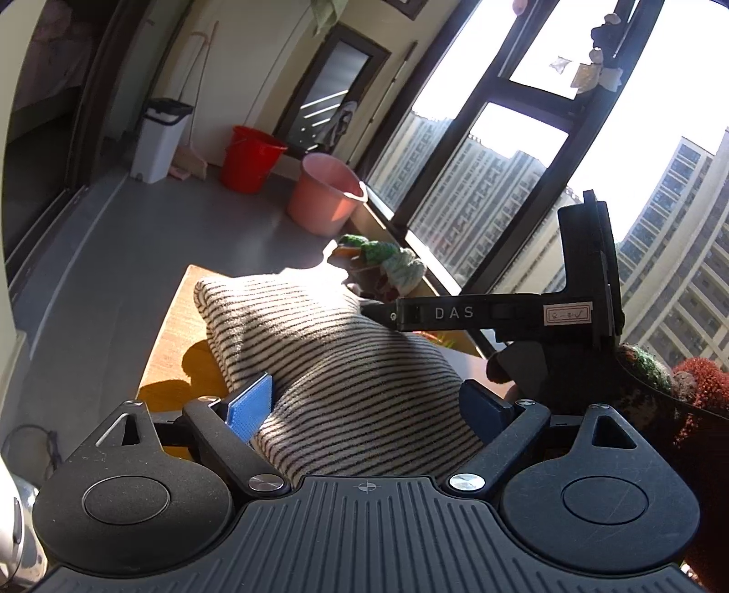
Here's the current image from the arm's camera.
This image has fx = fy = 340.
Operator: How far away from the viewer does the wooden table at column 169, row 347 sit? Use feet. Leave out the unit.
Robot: 0.6
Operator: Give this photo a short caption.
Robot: Gripper at striped cloth on sunny balcony
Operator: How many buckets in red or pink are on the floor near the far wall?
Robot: There are two buckets, one red and one pink.
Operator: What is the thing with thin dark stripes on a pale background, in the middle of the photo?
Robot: A piece of striped fabric
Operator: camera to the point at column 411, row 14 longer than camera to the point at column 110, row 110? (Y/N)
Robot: Y
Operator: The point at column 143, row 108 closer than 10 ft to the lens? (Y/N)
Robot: Y
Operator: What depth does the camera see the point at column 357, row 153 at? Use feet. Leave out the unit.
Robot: 7.2
